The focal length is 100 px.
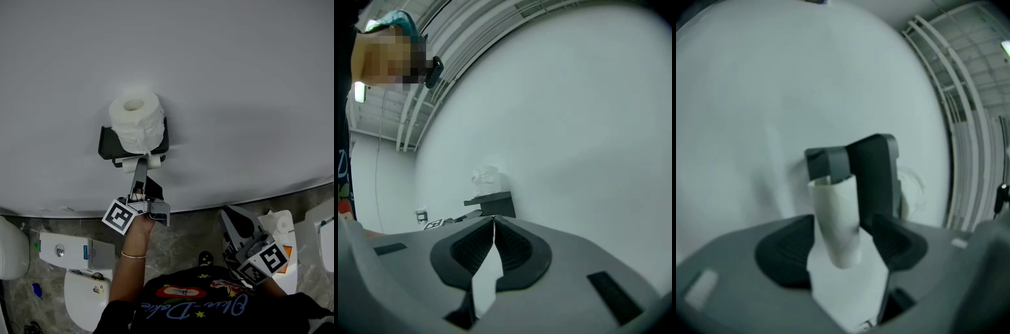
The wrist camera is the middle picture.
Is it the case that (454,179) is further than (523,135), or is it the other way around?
(454,179)

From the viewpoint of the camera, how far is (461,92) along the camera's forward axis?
85.0 cm

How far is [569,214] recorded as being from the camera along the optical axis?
0.246 meters

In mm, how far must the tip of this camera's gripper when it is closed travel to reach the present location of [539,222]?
254

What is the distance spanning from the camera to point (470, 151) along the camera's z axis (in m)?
0.540

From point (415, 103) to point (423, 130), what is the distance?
0.542 metres

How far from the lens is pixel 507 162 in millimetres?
388

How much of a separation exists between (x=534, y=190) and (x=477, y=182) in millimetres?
192

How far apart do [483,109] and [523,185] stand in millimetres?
505

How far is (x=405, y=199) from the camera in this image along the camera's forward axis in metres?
1.331

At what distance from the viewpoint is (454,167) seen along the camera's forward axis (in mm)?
615

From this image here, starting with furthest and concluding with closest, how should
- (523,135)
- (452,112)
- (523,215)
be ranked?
(452,112) > (523,135) > (523,215)

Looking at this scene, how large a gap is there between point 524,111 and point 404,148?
2662 millimetres

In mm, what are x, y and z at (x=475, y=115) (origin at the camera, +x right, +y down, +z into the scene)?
(-184, -336, 582)

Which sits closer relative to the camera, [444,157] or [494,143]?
[494,143]

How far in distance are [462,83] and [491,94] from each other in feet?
2.639

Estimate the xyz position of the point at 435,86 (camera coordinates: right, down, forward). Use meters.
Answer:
(-1.049, -1.250, 1.042)

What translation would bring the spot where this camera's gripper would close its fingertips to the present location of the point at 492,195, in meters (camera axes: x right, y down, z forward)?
(-0.019, 0.034, 0.184)

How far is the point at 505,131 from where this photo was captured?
0.420 metres

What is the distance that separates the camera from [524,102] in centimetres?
39.1

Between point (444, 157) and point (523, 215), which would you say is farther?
point (444, 157)

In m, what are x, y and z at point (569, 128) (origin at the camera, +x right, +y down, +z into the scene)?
(0.210, -0.124, 0.282)

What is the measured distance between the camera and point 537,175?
317mm

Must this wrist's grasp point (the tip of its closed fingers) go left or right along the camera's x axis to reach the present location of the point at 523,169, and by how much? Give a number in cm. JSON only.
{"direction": "right", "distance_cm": 8.4}

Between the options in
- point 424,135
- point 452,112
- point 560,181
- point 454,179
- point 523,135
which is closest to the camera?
point 560,181

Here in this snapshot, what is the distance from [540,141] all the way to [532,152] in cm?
4.5

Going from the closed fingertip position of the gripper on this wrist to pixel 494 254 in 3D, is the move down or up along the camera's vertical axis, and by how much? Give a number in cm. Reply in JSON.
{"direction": "down", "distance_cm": 32.4}
